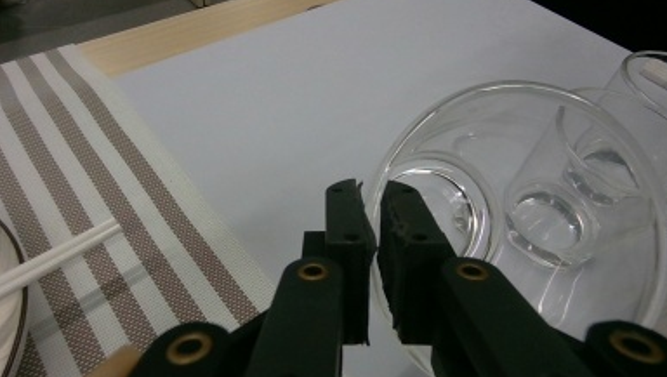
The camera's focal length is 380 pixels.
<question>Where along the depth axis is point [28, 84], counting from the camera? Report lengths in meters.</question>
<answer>around 0.310 meters</answer>
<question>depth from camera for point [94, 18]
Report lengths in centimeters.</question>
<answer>around 153.7 centimeters</answer>
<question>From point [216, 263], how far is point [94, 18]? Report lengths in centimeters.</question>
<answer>around 177.1 centimeters</answer>
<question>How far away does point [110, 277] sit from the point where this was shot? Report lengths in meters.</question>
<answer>around 0.204 meters</answer>
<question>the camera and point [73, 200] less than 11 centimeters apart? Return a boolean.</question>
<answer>false</answer>
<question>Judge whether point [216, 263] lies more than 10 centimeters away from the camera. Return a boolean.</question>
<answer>true</answer>
